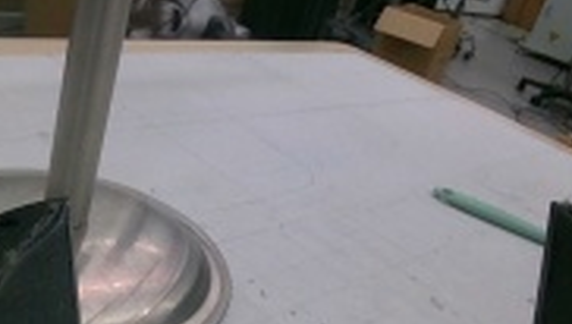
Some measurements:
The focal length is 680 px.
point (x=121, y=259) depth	28.1 cm.
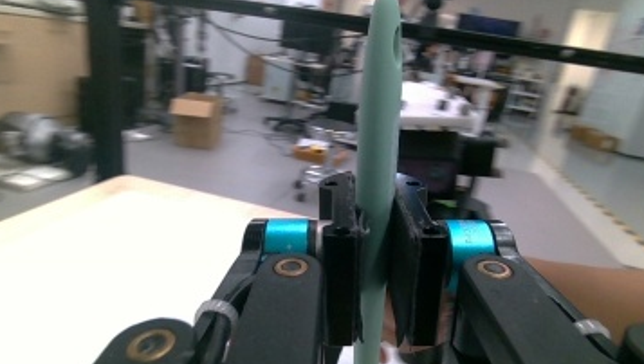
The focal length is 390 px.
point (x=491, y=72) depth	530.9 cm.
